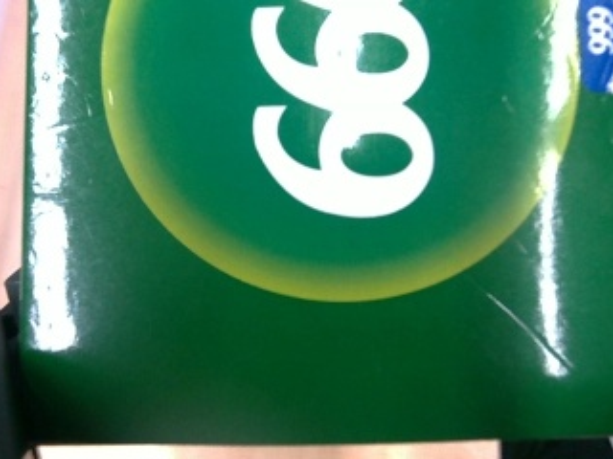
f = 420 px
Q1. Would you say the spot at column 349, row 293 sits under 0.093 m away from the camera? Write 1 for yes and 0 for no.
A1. 1

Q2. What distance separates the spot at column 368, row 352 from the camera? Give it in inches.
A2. About 2.7 in

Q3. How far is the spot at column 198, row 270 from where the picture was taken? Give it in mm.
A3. About 69 mm

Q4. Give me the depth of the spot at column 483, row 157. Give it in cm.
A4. About 7.1 cm

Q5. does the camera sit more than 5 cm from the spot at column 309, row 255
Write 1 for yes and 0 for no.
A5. 1

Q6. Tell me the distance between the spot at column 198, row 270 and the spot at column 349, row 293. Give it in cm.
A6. About 2.5 cm

